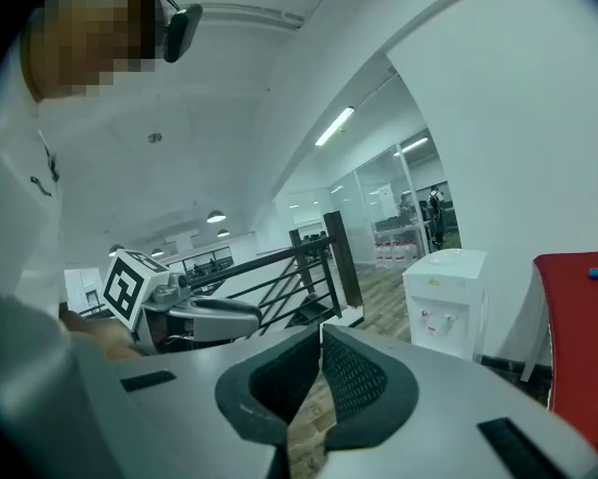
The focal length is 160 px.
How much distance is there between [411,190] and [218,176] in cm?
479.5

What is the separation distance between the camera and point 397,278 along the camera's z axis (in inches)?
95.52

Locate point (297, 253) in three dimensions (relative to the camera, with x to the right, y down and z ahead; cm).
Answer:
(-1.7, 13.5, 156.2)

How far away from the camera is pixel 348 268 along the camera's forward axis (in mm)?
1778

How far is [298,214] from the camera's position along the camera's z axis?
14.868 ft

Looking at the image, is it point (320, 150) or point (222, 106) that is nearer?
point (222, 106)

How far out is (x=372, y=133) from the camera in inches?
110.52

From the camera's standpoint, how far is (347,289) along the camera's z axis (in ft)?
5.96

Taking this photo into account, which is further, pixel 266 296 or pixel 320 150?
pixel 320 150

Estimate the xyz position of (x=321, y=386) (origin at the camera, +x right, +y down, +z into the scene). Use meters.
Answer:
(0.134, 1.080, 0.945)

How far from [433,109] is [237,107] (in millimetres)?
3138

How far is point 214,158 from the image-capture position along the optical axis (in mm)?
3629

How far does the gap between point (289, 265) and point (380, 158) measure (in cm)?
288.8

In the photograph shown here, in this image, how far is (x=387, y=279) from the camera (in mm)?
2538

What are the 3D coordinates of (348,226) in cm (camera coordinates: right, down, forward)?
(135.7, -36.7, 437.1)

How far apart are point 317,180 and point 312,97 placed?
3.22 metres

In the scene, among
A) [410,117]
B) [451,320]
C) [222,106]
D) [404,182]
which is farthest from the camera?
[404,182]

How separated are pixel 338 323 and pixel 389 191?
2.82 meters

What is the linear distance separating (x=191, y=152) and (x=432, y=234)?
5.80 m

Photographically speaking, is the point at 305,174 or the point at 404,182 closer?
the point at 404,182

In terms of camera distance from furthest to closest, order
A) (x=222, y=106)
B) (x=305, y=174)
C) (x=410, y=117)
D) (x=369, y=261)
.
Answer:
(x=305, y=174) > (x=369, y=261) > (x=222, y=106) > (x=410, y=117)

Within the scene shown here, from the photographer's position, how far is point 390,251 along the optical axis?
305.8 cm

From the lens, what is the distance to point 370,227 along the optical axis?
3679mm
